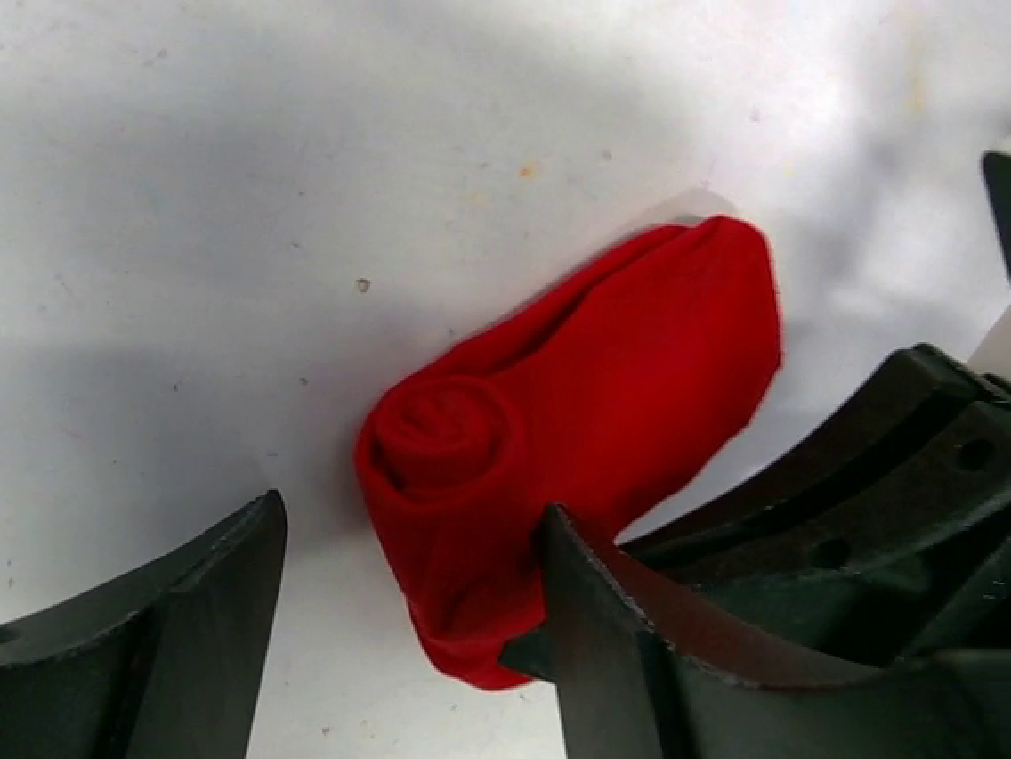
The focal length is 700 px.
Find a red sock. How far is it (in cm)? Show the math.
Pixel: (593, 401)
Opposite edges: (406, 594), (729, 219)
Apparent span = √((729 - 406)² + (594 - 219)²) = 495 px
Actual span ≈ 12.3 cm
Distance = focal length · actual span / apparent span = 700 · 12.3 / 495 = 17.4 cm
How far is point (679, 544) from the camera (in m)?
0.171
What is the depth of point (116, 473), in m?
0.132
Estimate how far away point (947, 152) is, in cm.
22.6
